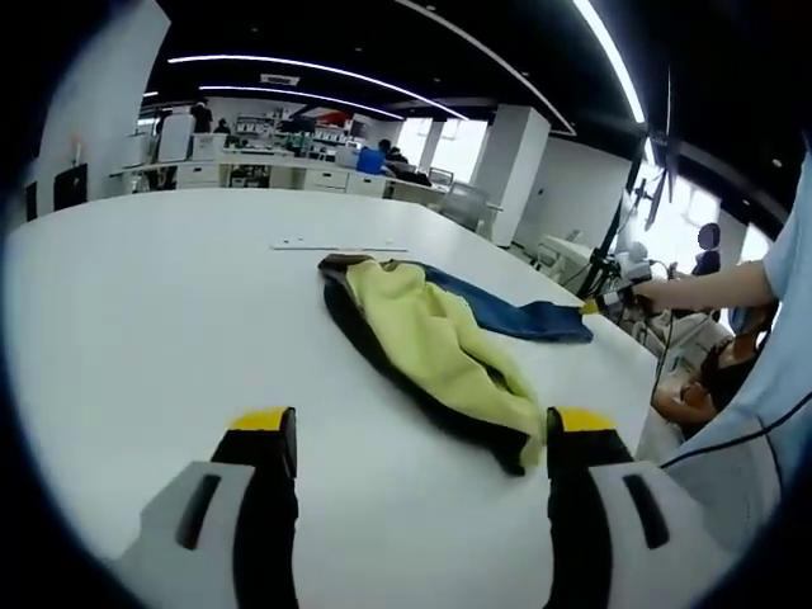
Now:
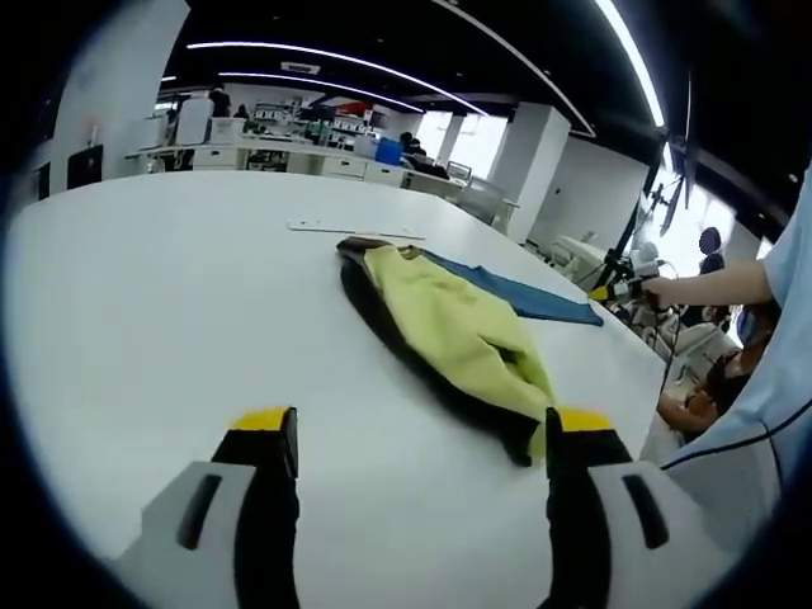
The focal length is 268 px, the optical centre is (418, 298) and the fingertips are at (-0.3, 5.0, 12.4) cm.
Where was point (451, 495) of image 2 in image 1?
[445, 508]
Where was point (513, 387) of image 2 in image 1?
[500, 401]
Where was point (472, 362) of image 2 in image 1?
[457, 378]
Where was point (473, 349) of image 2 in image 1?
[458, 365]
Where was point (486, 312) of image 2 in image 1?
[470, 325]
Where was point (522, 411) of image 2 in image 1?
[510, 425]
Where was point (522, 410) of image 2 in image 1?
[511, 424]
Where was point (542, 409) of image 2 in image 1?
[532, 420]
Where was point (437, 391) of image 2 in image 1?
[424, 409]
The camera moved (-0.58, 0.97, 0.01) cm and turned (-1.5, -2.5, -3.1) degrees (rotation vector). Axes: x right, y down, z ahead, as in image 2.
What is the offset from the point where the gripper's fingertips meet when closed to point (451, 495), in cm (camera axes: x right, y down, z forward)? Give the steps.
Match in image 1: (445, 508)
Lens distortion: too large to triangulate
Depth by eye ≈ 14.5 cm
Right of the camera ≈ 2.2 cm
Down from the camera ≈ 13.4 cm
Offset = (right, down, depth) - fingertips = (2.2, 13.4, 14.5) - (-0.3, 5.0, 12.4) = (2.5, 8.4, 2.1) cm
Between the fingers? no
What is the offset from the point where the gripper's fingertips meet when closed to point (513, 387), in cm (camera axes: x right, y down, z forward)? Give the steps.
Match in image 1: (500, 401)
Lens distortion: too large to triangulate
Depth by eye ≈ 19.3 cm
Right of the camera ≈ 7.4 cm
Down from the camera ≈ 7.0 cm
Offset = (right, down, depth) - fingertips = (7.4, 7.0, 19.3) - (-0.3, 5.0, 12.4) = (7.7, 2.0, 6.9) cm
Between the fingers? no
